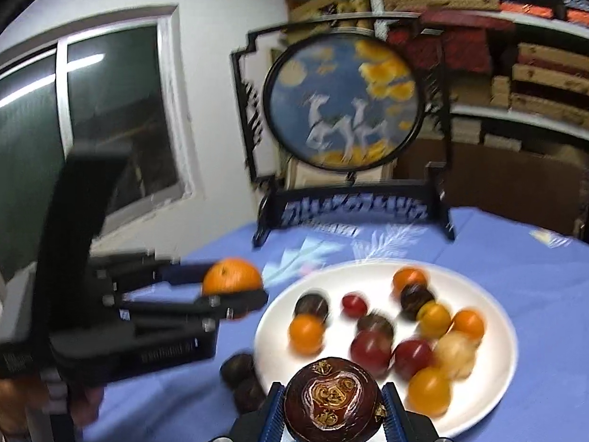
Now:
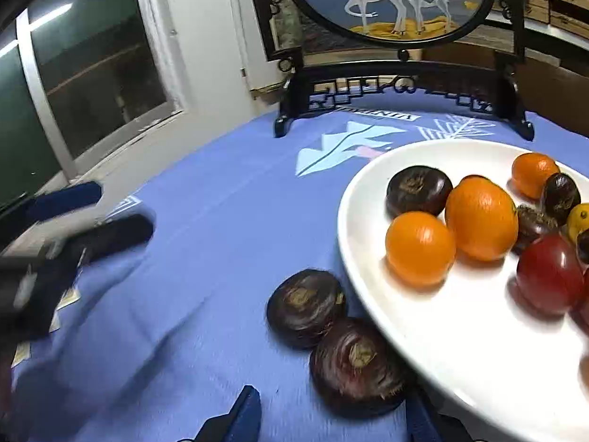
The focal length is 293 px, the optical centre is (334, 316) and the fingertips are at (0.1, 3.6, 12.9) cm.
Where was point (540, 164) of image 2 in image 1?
[409, 278]
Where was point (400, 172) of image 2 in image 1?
[301, 294]
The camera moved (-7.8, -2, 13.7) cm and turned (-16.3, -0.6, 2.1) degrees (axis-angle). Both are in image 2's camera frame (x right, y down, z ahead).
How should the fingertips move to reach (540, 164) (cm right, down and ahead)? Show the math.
Match in image 1: (409, 278)
Lens distortion: too large to triangulate
Depth by eye ≈ 16.4 cm
Right of the camera ≈ 16.3 cm
Down from the camera ≈ -12.0 cm
From the fingertips = (right, down, depth) − fingertips = (16.3, -12.0, 16.4) − (0.1, 3.6, 12.9) = (16.2, -15.6, 3.5) cm
Is that point where the fingertips would close? no
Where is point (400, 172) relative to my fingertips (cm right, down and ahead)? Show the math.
Match in image 1: (301, 294)
Lens distortion: too large to triangulate
Depth by eye ≈ 17.1 cm
Right of the camera ≈ 4.3 cm
Down from the camera ≈ -9.5 cm
From the fingertips = (right, down, depth) − fingertips = (4.3, -9.5, 17.1) − (0.1, 3.6, 12.9) = (4.2, -13.1, 4.2) cm
Is that point where the fingertips would close? no
